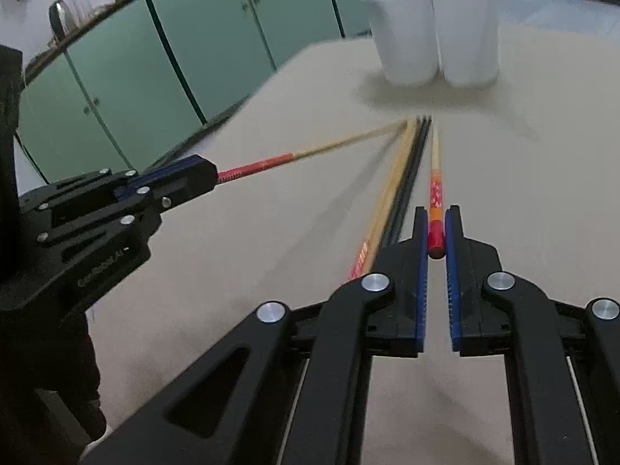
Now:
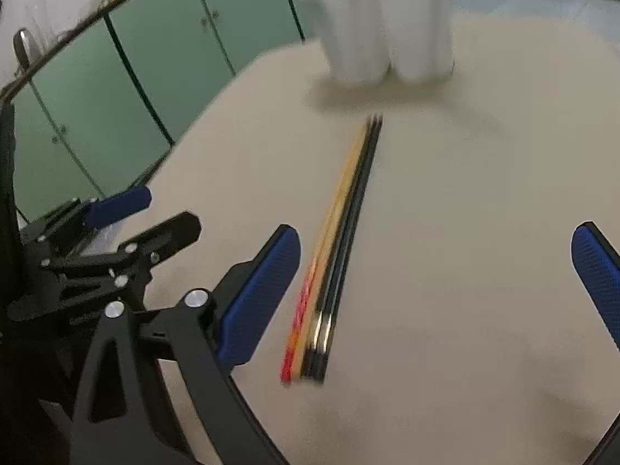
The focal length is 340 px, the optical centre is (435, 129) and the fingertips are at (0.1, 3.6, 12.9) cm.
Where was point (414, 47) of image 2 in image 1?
[464, 54]
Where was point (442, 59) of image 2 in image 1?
[489, 66]
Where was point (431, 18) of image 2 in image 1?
[481, 29]
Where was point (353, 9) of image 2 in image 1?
[409, 15]
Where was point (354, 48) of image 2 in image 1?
[408, 50]
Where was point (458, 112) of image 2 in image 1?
[502, 118]
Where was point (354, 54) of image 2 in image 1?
[407, 55]
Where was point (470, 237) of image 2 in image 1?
[507, 232]
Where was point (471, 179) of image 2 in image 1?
[511, 180]
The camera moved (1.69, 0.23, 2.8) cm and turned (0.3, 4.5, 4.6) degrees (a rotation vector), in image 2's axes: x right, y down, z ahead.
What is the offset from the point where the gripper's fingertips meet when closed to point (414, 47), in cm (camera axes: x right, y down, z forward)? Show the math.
Match in image 1: (464, 54)
Lens distortion: too large to triangulate
Depth by eye ≈ 33.1 cm
Right of the camera = (x − centre x) × depth ÷ focal length = (414 − 435) × 33.1 ÷ 340 = -2.0 cm
Down from the camera = (y − centre y) × depth ÷ focal length = (47 − 129) × 33.1 ÷ 340 = -8.0 cm
From the fingertips = (right, down, depth) − fingertips = (-2.0, -8.0, 33.1) − (0.1, 3.6, 12.9) = (-2.1, -11.6, 20.2) cm
Is that point where the fingertips would close? no
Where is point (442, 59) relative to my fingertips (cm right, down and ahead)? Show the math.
Match in image 1: (489, 66)
Lens distortion: small
Corrected for the turn = (489, 66) rotated by (-0.3, -4.5, -4.6) degrees = (457, 65)
Shift in x = 457 − 442 = 15 px
Pixels from centre = 457 − 435 = 22 px
Depth = (focal length × move right − pixels from centre × move ahead) ÷ shift = (340 × 1.69 − 22 × 2.8) ÷ 15 = (574.6 − 61.6) ÷ 15 = 513 ÷ 15 = 34.2 cm
Right of the camera = (x − centre x) × depth ÷ focal length = (442 − 435) × 34.2 ÷ 340 = 0.7 cm
Down from the camera = (y − centre y) × depth ÷ focal length = (59 − 129) × 34.2 ÷ 340 = -7.0 cm
From the fingertips = (right, down, depth) − fingertips = (0.7, -7.0, 34.2) − (0.1, 3.6, 12.9) = (0.6, -10.6, 21.3) cm
Is that point where the fingertips would close? no
